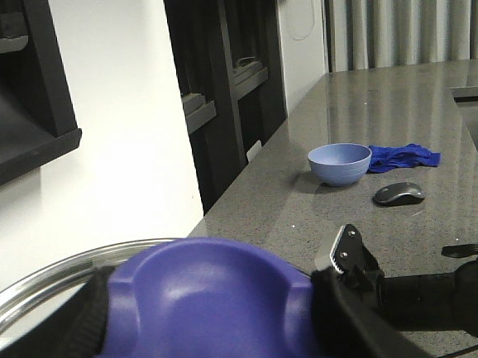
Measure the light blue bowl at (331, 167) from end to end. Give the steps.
True size ≈ 12.8 cm
Edges: (310, 164), (369, 164)
Size in the image = 369 - 310 = 59 px
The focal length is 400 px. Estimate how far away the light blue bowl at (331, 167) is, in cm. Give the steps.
Distance = focal length * true size / size in the image = 400 * 12.8 / 59 = 86.8 cm
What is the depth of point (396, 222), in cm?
77.7
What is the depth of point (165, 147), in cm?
78.3
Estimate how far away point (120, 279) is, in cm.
9.5
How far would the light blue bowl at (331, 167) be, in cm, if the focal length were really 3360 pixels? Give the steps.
Distance = focal length * true size / size in the image = 3360 * 12.8 / 59 = 728.9 cm
